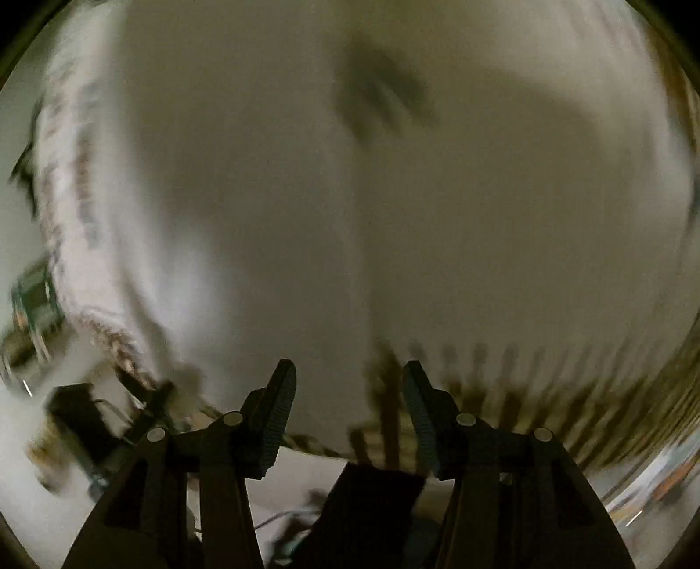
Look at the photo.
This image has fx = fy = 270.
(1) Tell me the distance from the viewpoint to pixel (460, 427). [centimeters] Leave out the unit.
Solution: 6.7
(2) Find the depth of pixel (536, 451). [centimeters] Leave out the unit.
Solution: 5.3
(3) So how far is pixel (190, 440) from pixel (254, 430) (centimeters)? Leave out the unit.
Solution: 2.2
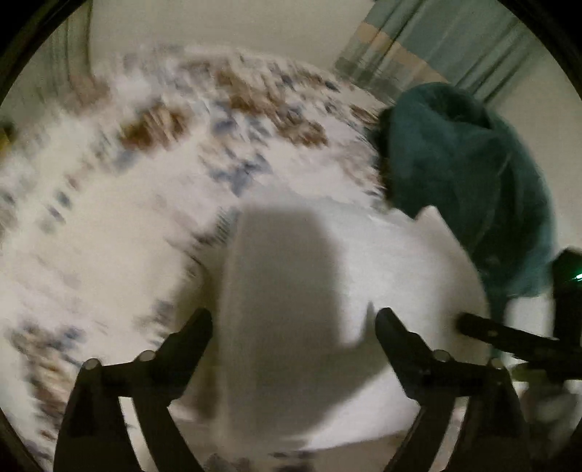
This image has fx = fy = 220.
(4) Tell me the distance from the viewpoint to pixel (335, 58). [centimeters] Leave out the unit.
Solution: 72.0
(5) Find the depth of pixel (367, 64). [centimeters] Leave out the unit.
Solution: 71.3
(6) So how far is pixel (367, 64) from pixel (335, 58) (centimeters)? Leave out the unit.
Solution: 14.8
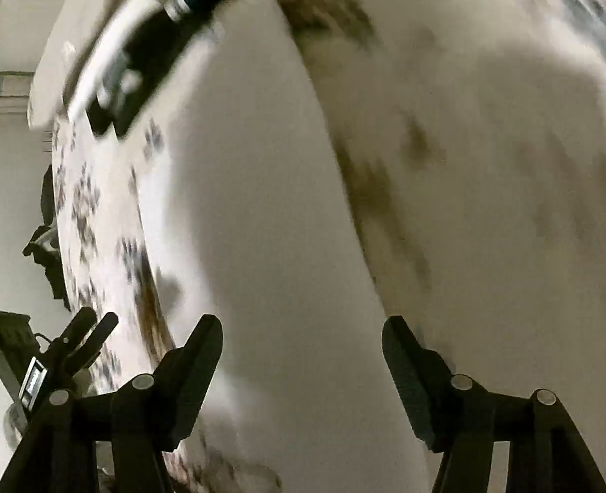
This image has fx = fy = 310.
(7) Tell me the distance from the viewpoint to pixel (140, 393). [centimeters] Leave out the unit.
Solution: 6.4
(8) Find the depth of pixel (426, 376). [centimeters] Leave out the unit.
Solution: 7.5
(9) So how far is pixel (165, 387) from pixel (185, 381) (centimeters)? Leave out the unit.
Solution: 0.7
